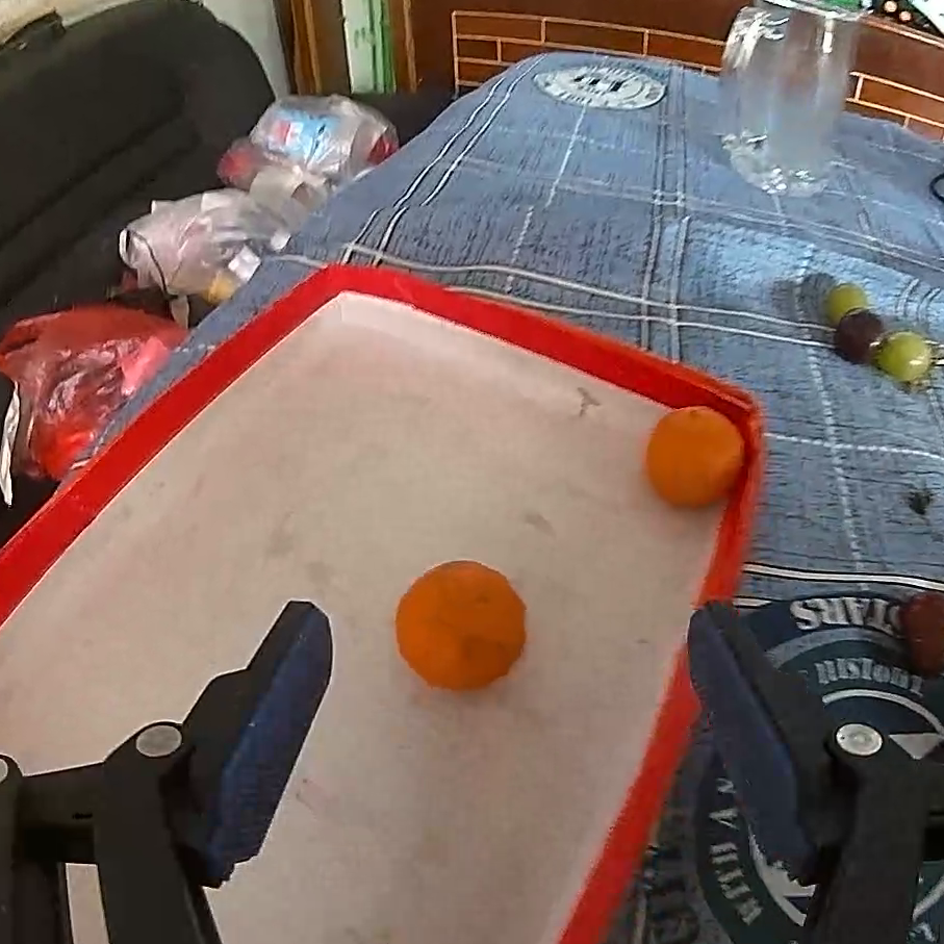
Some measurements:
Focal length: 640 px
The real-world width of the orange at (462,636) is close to four centimetres.
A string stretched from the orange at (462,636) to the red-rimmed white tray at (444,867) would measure six centimetres.
